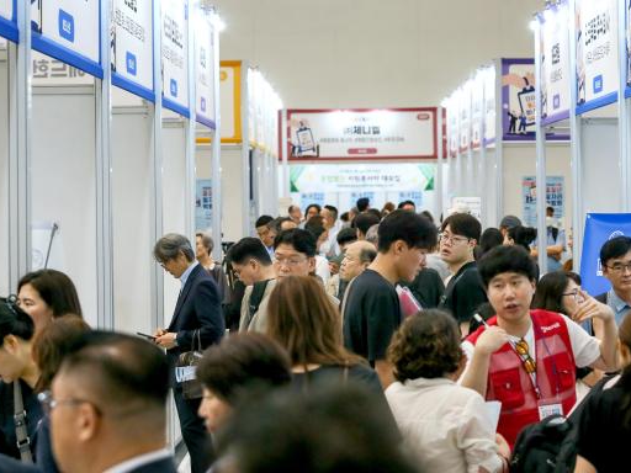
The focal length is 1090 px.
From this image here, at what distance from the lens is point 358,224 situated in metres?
8.72

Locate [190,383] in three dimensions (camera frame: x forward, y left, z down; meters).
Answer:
(5.51, 0.63, 0.75)

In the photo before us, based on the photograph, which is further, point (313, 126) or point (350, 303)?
point (313, 126)

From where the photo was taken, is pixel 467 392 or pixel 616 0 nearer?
pixel 467 392

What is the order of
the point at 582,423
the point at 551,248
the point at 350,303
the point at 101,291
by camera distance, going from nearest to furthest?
the point at 582,423 < the point at 350,303 < the point at 101,291 < the point at 551,248

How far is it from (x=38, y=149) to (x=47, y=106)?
0.24 metres

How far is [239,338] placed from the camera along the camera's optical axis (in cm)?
239

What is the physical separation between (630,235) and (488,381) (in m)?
2.89

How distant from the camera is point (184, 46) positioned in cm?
765

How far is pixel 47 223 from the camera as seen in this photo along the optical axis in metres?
5.33

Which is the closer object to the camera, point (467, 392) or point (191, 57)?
point (467, 392)

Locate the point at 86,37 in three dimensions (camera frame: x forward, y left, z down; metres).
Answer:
(4.99, 1.05, -0.91)

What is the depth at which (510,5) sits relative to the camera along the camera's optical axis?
20478mm

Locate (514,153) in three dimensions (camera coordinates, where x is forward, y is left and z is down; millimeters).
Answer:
(12746, -2321, -970)

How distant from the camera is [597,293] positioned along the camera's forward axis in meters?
6.37

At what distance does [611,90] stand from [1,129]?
153 inches

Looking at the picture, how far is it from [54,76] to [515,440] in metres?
3.35

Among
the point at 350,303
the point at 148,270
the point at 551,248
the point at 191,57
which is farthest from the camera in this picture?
the point at 551,248

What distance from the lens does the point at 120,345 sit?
2.07 m

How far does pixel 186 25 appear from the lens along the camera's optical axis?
25.3ft

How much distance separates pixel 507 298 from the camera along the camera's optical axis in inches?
143

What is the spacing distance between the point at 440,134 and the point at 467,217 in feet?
47.9

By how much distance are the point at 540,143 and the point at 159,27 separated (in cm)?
360
